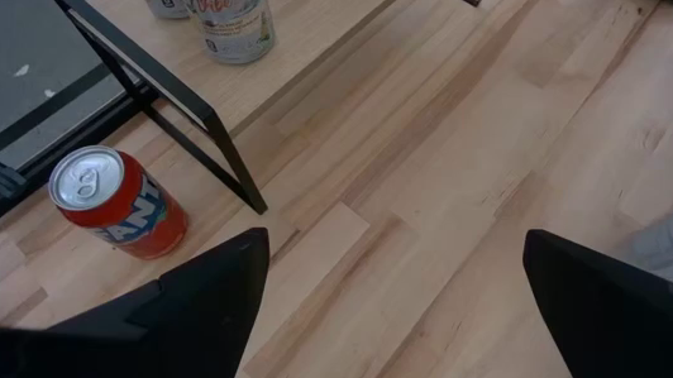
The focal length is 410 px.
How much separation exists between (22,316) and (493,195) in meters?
0.469

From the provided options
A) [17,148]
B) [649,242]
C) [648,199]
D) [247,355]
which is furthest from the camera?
[17,148]

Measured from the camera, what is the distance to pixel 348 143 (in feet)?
1.498

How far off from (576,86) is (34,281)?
2.035ft

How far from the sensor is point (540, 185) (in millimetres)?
425

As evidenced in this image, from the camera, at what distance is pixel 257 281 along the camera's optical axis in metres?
0.098

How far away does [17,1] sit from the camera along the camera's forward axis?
178.2 centimetres

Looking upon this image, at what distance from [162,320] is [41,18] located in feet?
7.135

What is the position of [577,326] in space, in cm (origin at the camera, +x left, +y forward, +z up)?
(-5.0, 8.2, -2.9)

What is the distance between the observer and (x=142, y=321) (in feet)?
0.204

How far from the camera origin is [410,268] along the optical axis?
15.60 inches

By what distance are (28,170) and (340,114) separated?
33.0cm

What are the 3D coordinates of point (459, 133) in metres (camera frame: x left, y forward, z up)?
(-0.140, 0.456, 0.063)

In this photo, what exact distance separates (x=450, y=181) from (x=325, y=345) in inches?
8.17

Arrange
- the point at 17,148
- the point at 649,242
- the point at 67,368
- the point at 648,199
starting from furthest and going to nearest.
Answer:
the point at 17,148 → the point at 648,199 → the point at 649,242 → the point at 67,368

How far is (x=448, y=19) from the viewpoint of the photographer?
0.528m

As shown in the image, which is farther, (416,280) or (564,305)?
(416,280)

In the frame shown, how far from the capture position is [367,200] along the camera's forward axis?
0.427 m

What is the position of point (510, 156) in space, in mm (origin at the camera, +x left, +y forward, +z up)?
(-193, 440, 36)

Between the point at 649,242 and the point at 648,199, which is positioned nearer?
the point at 649,242

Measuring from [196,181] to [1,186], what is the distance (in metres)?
0.182

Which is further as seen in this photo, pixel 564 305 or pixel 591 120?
pixel 591 120

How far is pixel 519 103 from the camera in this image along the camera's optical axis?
0.469m
